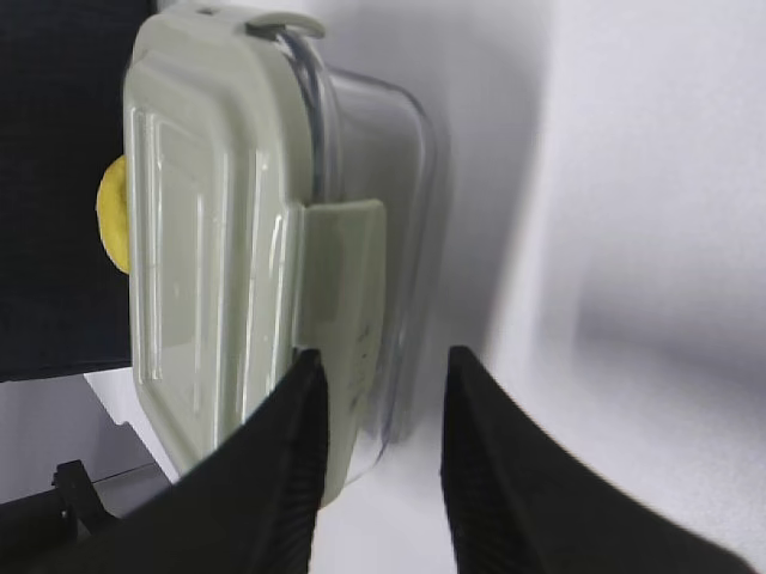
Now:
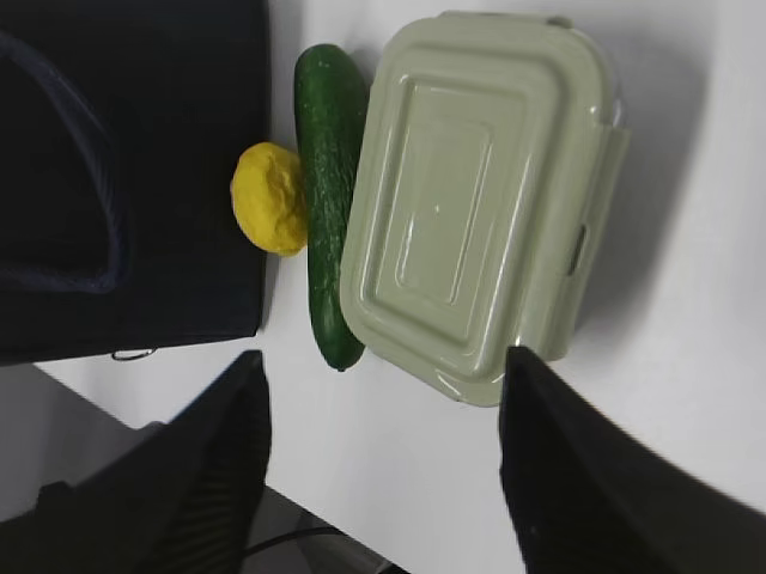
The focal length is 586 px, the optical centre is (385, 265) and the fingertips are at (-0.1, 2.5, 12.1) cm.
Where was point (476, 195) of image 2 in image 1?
[199, 274]
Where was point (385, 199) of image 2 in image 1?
[142, 259]
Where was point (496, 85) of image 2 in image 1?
[191, 126]
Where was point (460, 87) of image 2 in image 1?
[172, 123]
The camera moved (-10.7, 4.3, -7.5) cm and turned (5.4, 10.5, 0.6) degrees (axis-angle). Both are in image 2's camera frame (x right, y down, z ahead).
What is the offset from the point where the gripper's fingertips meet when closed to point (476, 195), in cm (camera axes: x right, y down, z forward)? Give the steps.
In image 1: (199, 274)
Lens distortion: small
Without the rotation = (199, 274) rotated by (-5.4, -10.5, -0.6) degrees = (71, 335)
Disparity in x = 71 - 476 = -405 px
Pixels from centre = 71 - 385 = -314 px
Depth = (focal length * move right - pixels from centre * move ahead) / disparity = (586 * (-10.7) - (-314) * (-7.5)) / (-405) = (-6270.2 - 2355) / (-405) = -8625.2 / (-405) = 21.3 cm
Right of the camera = (x - centre x) * depth / focal length = (476 - 385) * 21.3 / 586 = 3.3 cm
Down from the camera = (y - centre y) * depth / focal length = (195 - 265) * 21.3 / 586 = -2.5 cm
From the fingertips = (right, down, depth) - fingertips = (3.3, -2.5, 21.3) - (-0.1, 2.5, 12.1) = (3.4, -5.0, 9.2) cm
If I closed now, would that point be between the fingertips? no
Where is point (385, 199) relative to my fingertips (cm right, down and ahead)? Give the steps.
In image 1: (142, 259)
Lens distortion: small
Without the rotation = (142, 259) rotated by (-5.4, -10.5, -0.6) degrees = (3, 320)
Disparity in x = 3 - 385 = -382 px
Pixels from centre = 3 - 385 = -382 px
Depth = (focal length * move right - pixels from centre * move ahead) / disparity = (586 * (-10.7) - (-382) * (-7.5)) / (-382) = (-6270.2 - 2865) / (-382) = -9135.2 / (-382) = 23.9 cm
Right of the camera = (x - centre x) * depth / focal length = (385 - 385) * 23.9 / 586 = 0.0 cm
Down from the camera = (y - centre y) * depth / focal length = (199 - 265) * 23.9 / 586 = -2.7 cm
From the fingertips = (right, down, depth) - fingertips = (0.0, -2.7, 23.9) - (-0.1, 2.5, 12.1) = (0.1, -5.2, 11.8) cm
If I closed now, would that point be between the fingertips? no
